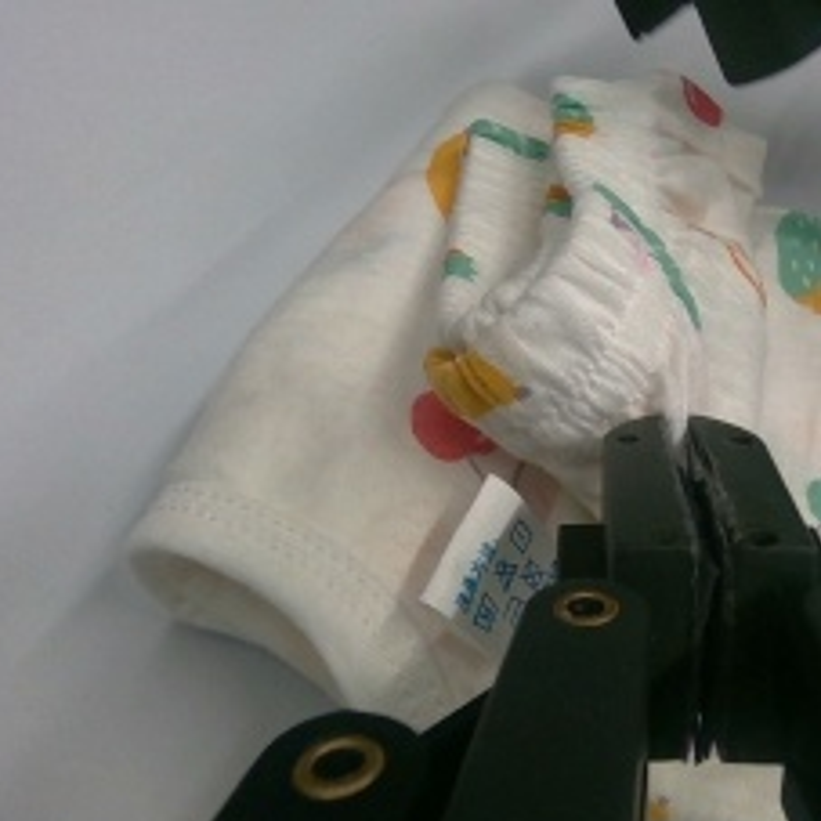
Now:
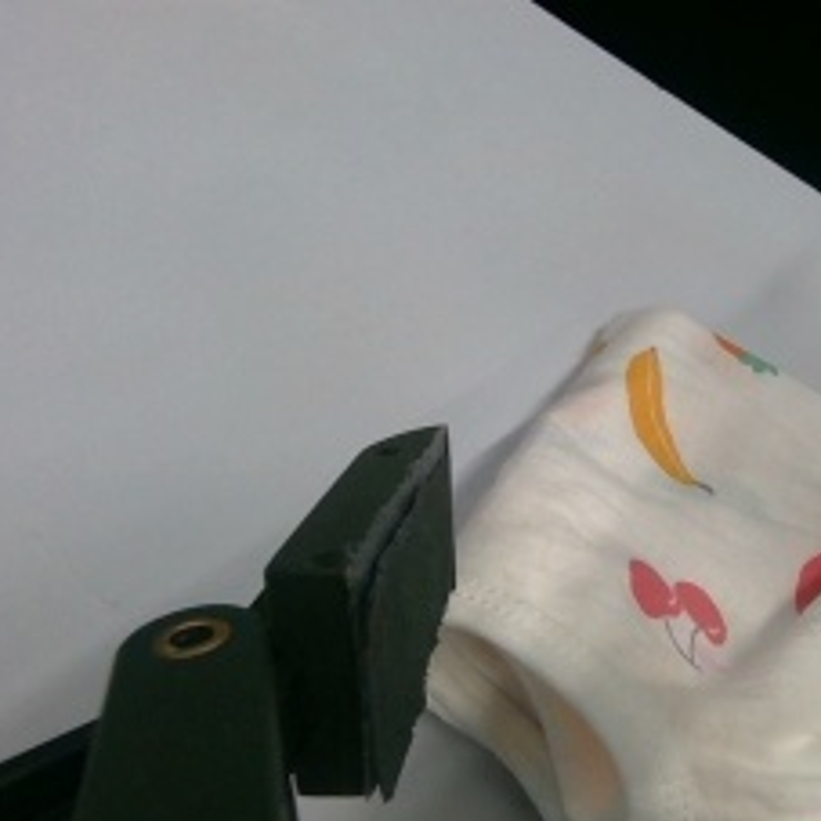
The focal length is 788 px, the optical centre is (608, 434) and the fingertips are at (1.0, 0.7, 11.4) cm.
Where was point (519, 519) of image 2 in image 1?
[248, 389]
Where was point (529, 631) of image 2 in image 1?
[241, 533]
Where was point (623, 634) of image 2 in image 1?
[393, 501]
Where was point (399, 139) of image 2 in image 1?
out of view
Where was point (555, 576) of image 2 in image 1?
[289, 452]
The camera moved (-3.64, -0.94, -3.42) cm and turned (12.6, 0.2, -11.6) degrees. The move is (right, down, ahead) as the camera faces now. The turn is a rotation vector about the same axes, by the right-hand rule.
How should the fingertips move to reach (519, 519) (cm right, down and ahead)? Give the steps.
Same point in image 1: (248, 389)
Lens distortion: small
Corrected for the turn = (248, 389) rotated by (-12.6, -0.2, 11.6) degrees = (243, 490)
Parallax in x = 243 − 519 = -276 px
Pixels from centre = 243 − 608 = -365 px
Depth = (focal length × move right − pixels from centre × move ahead) ÷ parallax = (788 × (-3.64) − (-365) × (-3.42)) ÷ (-276) = (-2868.32 − 1248.3) ÷ (-276) = -4116.62 ÷ (-276) = 14.9 cm
Right of the camera = (x − centre x) × depth ÷ focal length = (519 − 608) × 14.9 ÷ 788 = -1.7 cm
Down from the camera = (y − centre y) × depth ÷ focal length = (519 − 434) × 14.9 ÷ 788 = 1.6 cm
From the fingertips = (right, down, depth) − fingertips = (-1.7, 1.6, 14.9) − (1.0, 0.7, 11.4) = (-2.7, 0.9, 3.5) cm
If I closed now, would that point be between the fingertips? no
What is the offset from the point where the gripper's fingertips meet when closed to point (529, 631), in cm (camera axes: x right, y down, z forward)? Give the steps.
Same point in image 1: (241, 533)
Lens distortion: small
Corrected for the turn = (241, 533) rotated by (-12.6, -0.2, 11.6) degrees = (191, 634)
Parallax in x = 191 − 529 = -338 px
Pixels from centre = 191 − 608 = -417 px
Depth = (focal length × move right − pixels from centre × move ahead) ÷ parallax = (788 × (-3.64) − (-417) × (-3.42)) ÷ (-338) = (-2868.32 − 1426.14) ÷ (-338) = -4294.46 ÷ (-338) = 12.7 cm
Right of the camera = (x − centre x) × depth ÷ focal length = (529 − 608) × 12.7 ÷ 788 = -1.3 cm
Down from the camera = (y − centre y) × depth ÷ focal length = (631 − 434) × 12.7 ÷ 788 = 3.2 cm
From the fingertips = (right, down, depth) − fingertips = (-1.3, 3.2, 12.7) − (1.0, 0.7, 11.4) = (-2.3, 2.5, 1.3) cm
If I closed now, would that point be between the fingertips? no
